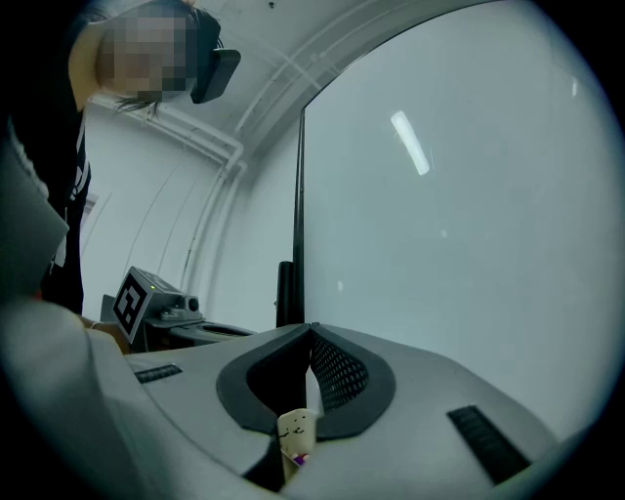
Which has the lower depth value, the surface at x=218, y=271 or the surface at x=222, y=180? Reply in plain English. The surface at x=218, y=271 is closer to the camera.
Which is more close to camera, the surface at x=232, y=190 or the surface at x=260, y=271? Reply in plain English. The surface at x=260, y=271 sits closer.
distance from the surface at x=260, y=271 to the surface at x=232, y=190? Round it. Reply in plain English. Around 1.26 metres.
How much is the distance from the surface at x=205, y=298 to the surface at x=192, y=229? Round it. Reply in plain English. My estimate is 0.65 metres.
How far is the surface at x=222, y=180 located from the surface at x=218, y=271? Round it. Reply in plain English. Straight line: 1.07 metres.
For this image, determine the depth of the surface at x=205, y=298. Round it. Reply in plain English. The camera is 1.10 metres from the surface at x=205, y=298.
The surface at x=187, y=228 is how far from the camera? Round it. Reply in plain English. 1.15 metres.
Camera distance of the surface at x=192, y=229? Round it. Reply in plain English. 1.19 metres, roughly.
